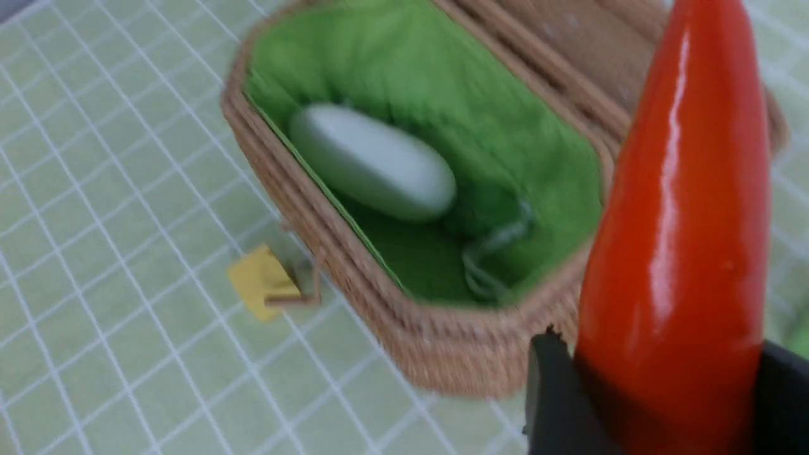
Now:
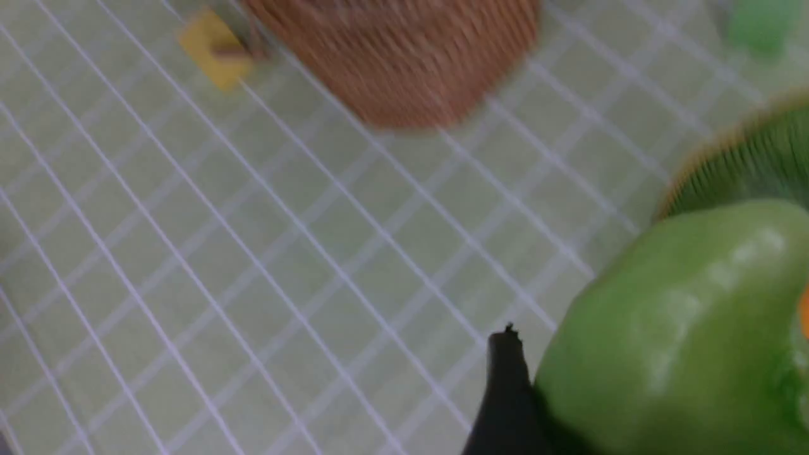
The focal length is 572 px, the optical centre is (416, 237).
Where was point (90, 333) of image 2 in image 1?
out of view
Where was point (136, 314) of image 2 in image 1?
out of view
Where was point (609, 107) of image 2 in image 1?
hidden
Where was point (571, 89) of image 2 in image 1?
hidden
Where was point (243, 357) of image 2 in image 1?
out of view
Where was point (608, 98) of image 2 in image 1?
hidden
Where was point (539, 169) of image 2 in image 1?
hidden
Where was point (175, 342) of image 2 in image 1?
out of view
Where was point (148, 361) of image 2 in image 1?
out of view
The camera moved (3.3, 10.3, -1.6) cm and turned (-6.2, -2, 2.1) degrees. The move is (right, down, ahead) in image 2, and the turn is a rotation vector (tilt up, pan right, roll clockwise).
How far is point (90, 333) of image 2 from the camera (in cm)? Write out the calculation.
In image 1: out of view, so can't triangulate
Depth by eye ≈ 42.9 cm
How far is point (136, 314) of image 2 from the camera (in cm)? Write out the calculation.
In image 1: out of view, so can't triangulate
Depth by eye ≈ 42.9 cm
